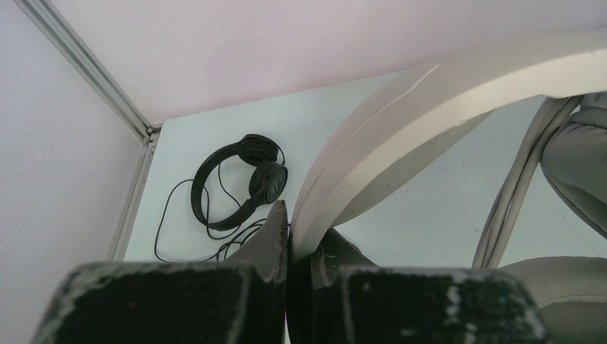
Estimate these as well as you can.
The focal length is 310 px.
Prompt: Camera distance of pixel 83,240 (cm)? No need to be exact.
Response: The camera is 52 cm from pixel 83,240.

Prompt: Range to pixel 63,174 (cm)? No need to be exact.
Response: 51 cm, roughly.

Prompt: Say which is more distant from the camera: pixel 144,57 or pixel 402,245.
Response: Pixel 144,57, I'd say.

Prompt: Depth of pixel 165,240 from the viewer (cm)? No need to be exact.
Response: Maybe 51 cm.

